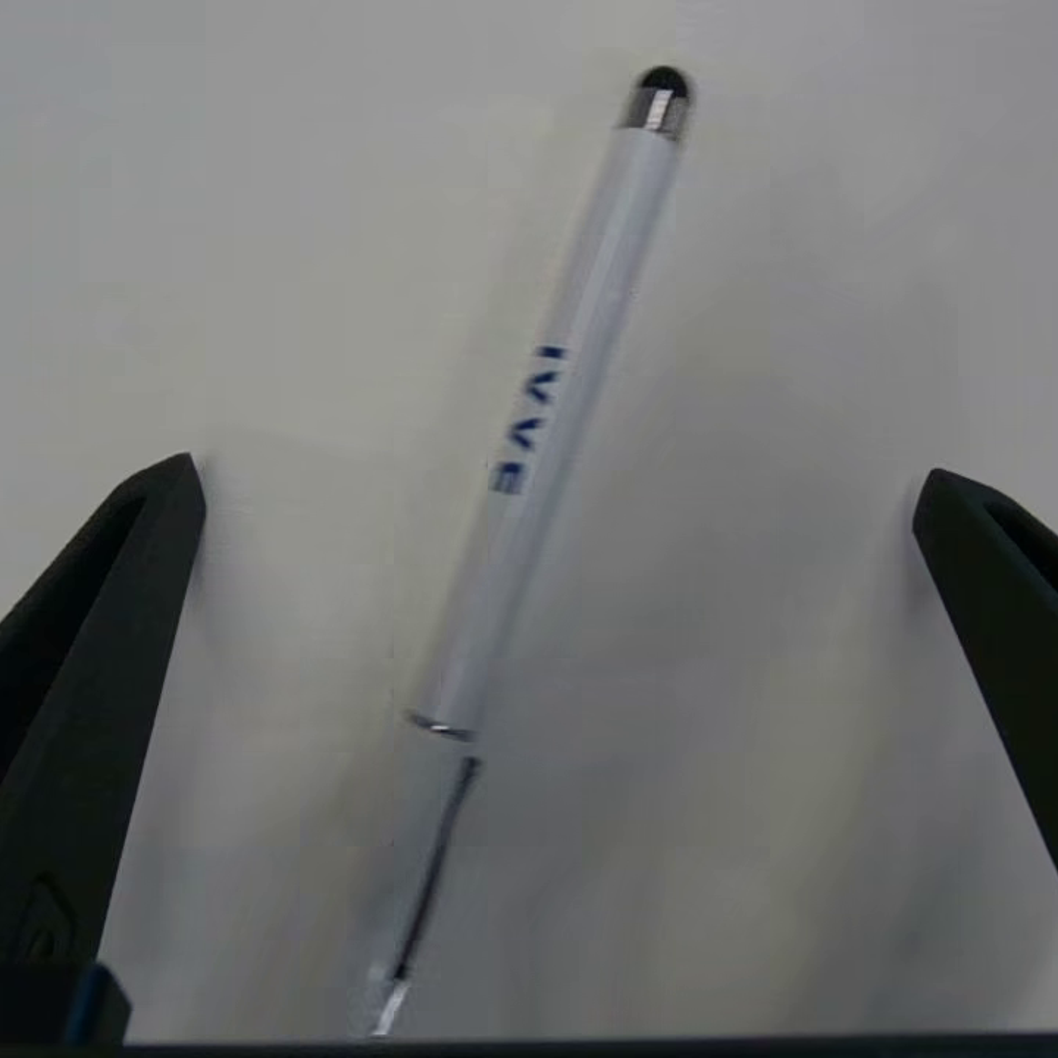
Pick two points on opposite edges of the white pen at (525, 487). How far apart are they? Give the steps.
True size ≈ 12.1 cm
Edges: (361, 992), (663, 66)
Apparent size = √((663 − 361)² + (992 − 66)²) = 974 px
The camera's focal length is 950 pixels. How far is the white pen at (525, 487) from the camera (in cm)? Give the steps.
Distance from the camera = focal length × true size / apparent size = 950 × 12.1 / 974 = 11.8 cm
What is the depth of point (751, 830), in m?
0.119
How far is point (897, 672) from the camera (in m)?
0.121
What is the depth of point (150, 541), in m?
0.097
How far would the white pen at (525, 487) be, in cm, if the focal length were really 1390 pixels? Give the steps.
Distance from the camera = focal length × true size / apparent size = 1390 × 12.1 / 974 = 17.3 cm
